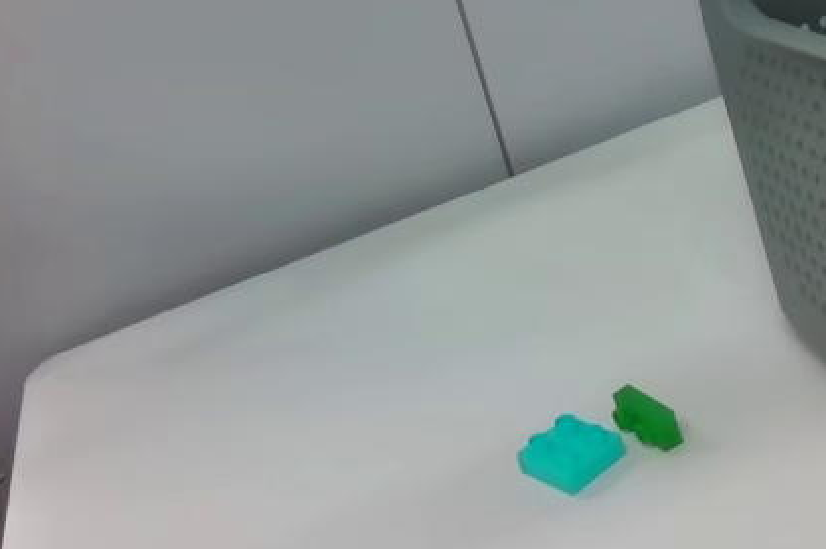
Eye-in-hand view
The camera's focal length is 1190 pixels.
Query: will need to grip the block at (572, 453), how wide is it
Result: 35 millimetres
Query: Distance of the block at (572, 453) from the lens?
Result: 488 millimetres
